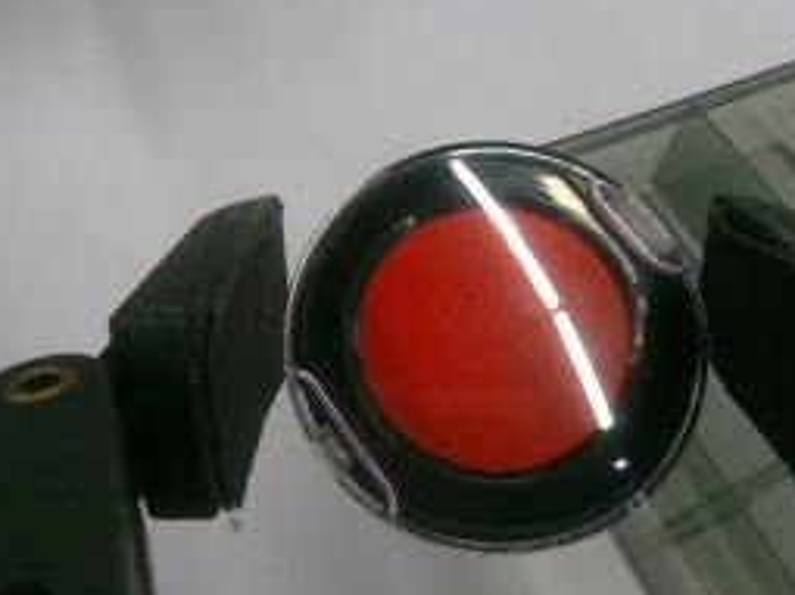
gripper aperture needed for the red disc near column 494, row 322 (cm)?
around 3.5 cm

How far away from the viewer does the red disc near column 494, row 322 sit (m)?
around 0.089 m

